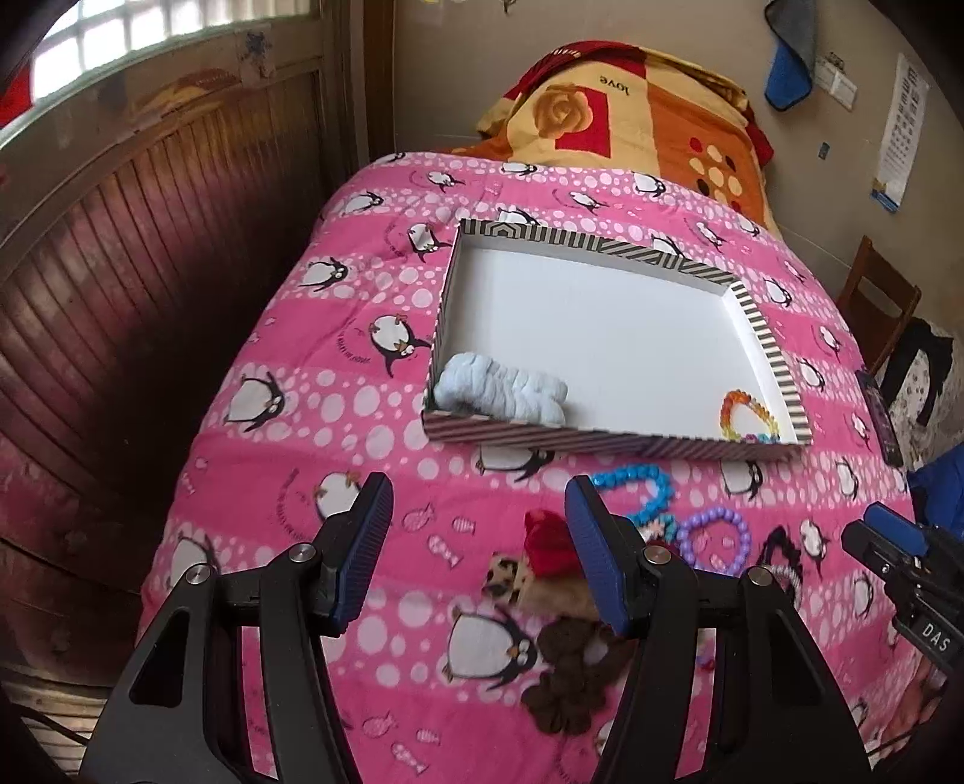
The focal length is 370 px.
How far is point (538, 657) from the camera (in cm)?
17.0
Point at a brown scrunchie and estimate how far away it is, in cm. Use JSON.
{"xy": [567, 695], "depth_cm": 14.3}
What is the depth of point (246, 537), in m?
0.191
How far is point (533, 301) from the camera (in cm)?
32.6
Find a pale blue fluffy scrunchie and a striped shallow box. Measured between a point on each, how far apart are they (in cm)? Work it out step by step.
Pale blue fluffy scrunchie: pixel (476, 382), depth ≈ 21.7 cm
Striped shallow box: pixel (443, 426), depth ≈ 22.6 cm
Difference in the image plane ≈ 3.3 cm
Depth difference = 22.6 − 21.7 = 0.9 cm
Straight-line distance = √(difference in the image plane² + depth difference²) = √(3.3² + 0.9²) = 3.4 cm
